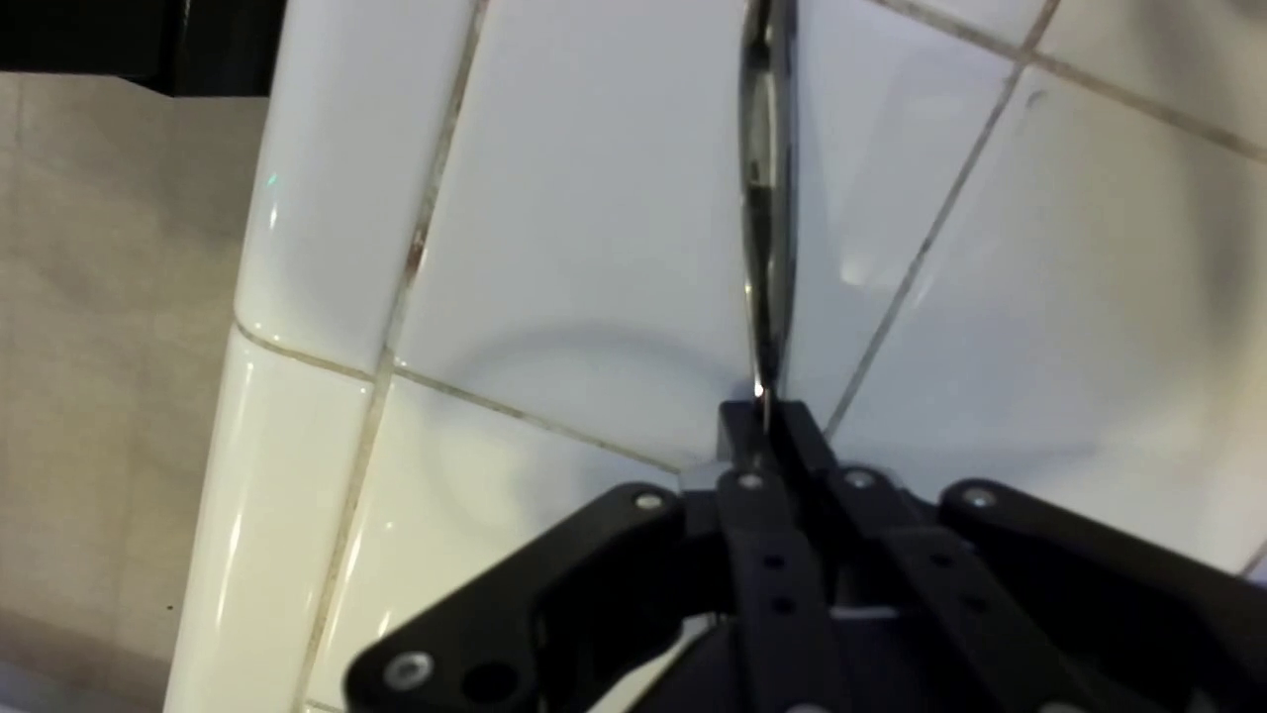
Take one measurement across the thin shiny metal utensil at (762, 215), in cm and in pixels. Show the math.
Physical span ~ 1.1 cm
Opposite edges: (742, 215), (795, 215)
Span in pixels = 795 - 742 = 53 px
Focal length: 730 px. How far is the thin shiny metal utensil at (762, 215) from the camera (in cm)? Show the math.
Depth = focal length * physical span / span in pixels = 730 * 1.1 / 53 = 15.2 cm
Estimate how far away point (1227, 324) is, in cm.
15.9
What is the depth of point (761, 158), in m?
0.151
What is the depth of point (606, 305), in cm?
16.6
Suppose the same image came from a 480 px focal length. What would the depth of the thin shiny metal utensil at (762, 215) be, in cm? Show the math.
Depth = focal length * physical span / span in pixels = 480 * 1.1 / 53 = 10.0 cm
